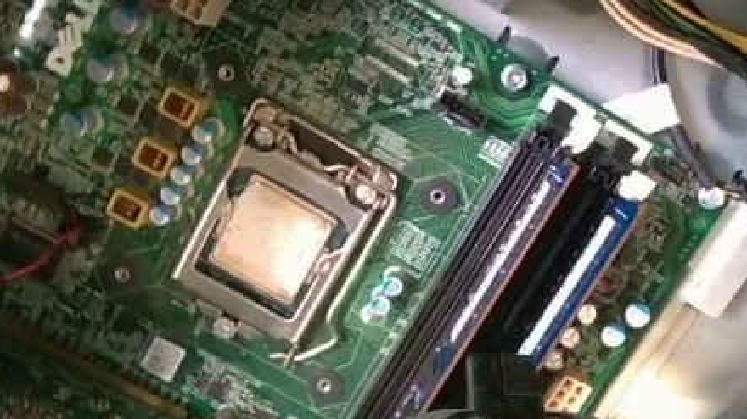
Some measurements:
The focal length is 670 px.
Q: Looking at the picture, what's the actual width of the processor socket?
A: around 51 mm
